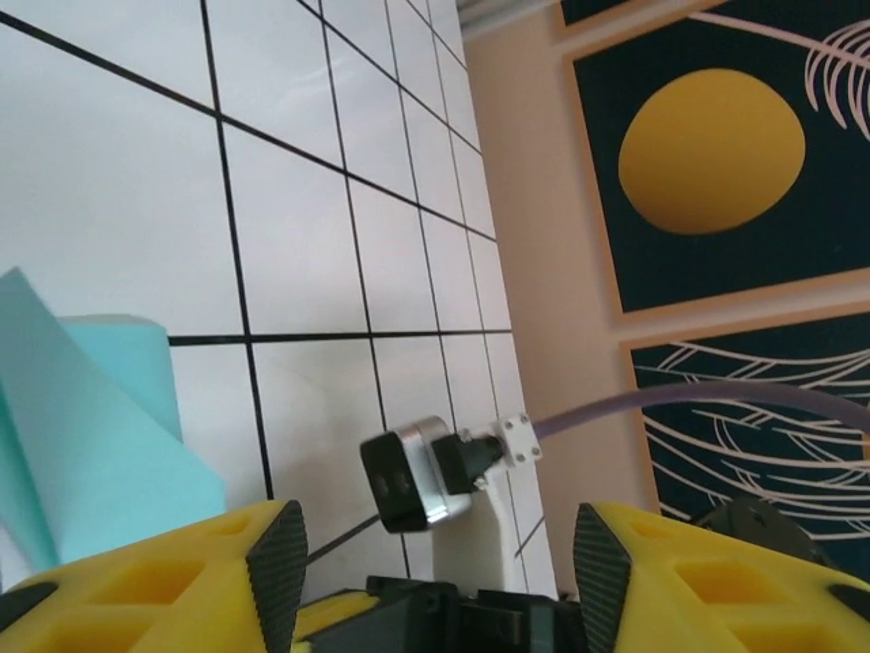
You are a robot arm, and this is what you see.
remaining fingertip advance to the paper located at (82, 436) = 0.06 m.
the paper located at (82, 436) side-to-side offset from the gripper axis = Left by 0.11 m.
